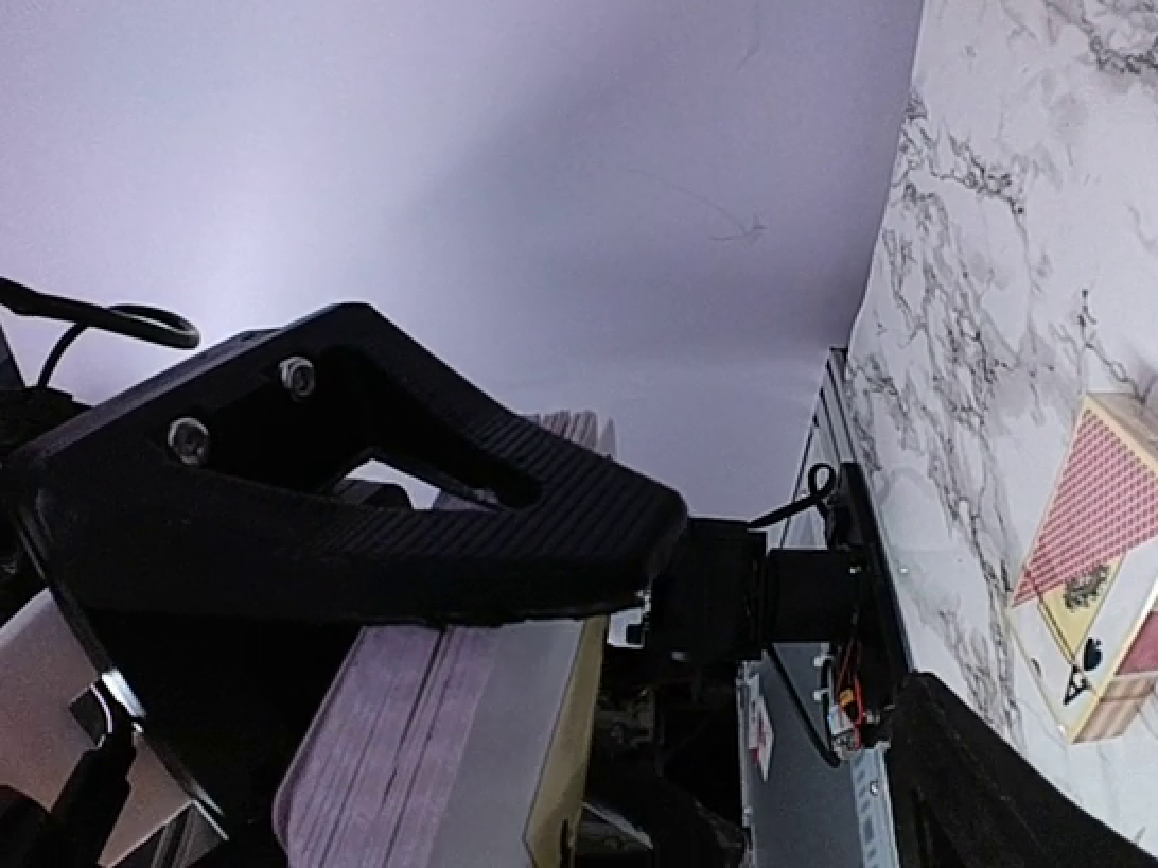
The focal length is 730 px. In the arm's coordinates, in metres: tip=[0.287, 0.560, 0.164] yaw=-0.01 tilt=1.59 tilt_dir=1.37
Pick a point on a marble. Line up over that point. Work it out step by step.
Marble: at (1125, 200)
Where the gripper would land: (669, 723)
Offset right in the image ≈ 0.085 m
Offset up in the image ≈ 0.138 m
Image right, in the arm's axes = (cos(yaw), sin(yaw)) = (cos(-0.01), sin(-0.01)) = (1.000, -0.010)
Image up, in the arm's axes = (-sin(yaw), cos(yaw)) = (0.010, 1.000)
Move = offset right * image right + offset up * image up = 0.085 * (1.000, -0.010) + 0.138 * (0.010, 1.000) = (0.086, 0.137) m
Target = tip + move = (0.287, 0.560) + (0.086, 0.137) = (0.373, 0.697) m
Distance to move = sqrt(0.086^2 + 0.137^2) = 0.162 m
Lined up already (within 0.02 m)? 0.162 >= 0.02, so no
